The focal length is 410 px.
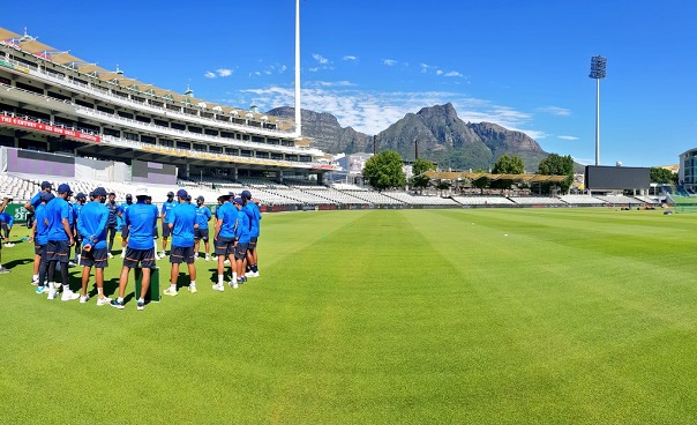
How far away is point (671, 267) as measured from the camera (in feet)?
39.1

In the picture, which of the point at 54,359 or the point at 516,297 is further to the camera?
the point at 516,297

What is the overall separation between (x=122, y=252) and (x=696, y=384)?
15.3m

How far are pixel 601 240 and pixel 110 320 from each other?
19804 millimetres

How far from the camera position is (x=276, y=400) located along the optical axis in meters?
4.30

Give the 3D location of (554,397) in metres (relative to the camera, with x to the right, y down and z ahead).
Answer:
(2.18, 1.96, 4.33)

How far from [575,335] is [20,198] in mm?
32537

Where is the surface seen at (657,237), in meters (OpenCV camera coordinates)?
(15.41, 1.24, 20.42)

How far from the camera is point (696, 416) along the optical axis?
155 inches

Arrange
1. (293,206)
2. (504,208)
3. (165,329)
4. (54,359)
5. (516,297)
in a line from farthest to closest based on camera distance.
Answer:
(504,208) → (293,206) → (516,297) → (165,329) → (54,359)

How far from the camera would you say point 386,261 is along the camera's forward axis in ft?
44.0

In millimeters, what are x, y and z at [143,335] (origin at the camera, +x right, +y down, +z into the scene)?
(-3109, 1865, 6211)

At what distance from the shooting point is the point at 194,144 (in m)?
69.7

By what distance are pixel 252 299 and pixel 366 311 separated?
96.9 inches

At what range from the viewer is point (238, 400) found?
4297mm

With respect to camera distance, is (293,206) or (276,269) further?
(293,206)

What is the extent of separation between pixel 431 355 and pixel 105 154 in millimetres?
62048

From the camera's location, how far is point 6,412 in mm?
4043

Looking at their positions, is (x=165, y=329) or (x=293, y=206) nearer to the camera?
(x=165, y=329)

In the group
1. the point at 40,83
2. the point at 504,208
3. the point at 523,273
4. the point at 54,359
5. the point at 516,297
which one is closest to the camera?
the point at 54,359

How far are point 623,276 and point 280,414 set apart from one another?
10.2 metres

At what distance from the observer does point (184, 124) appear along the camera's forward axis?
2726 inches

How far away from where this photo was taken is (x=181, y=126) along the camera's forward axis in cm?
6981
